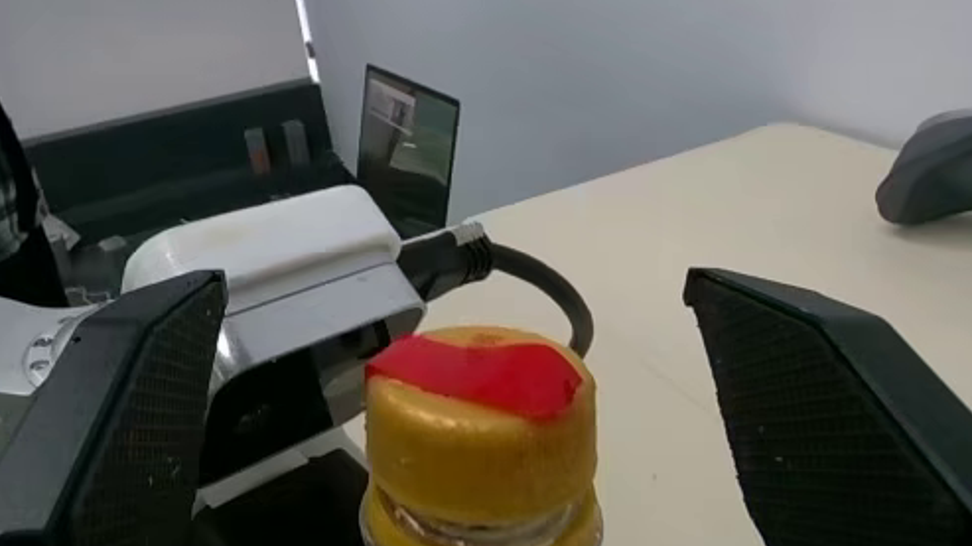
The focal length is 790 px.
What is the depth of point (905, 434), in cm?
6.3
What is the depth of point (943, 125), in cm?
50.1
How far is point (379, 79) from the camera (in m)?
1.036
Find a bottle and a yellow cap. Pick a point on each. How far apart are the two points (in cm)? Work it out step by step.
Bottle: pixel (482, 521), depth ≈ 8.6 cm
Yellow cap: pixel (456, 462), depth ≈ 8.5 cm
Difference across the image ≈ 0.7 cm
Depth difference = 8.6 − 8.5 = 0.1 cm
Total distance = √(difference across the image² + depth difference²) = √(0.7² + 0.1²) = 0.7 cm
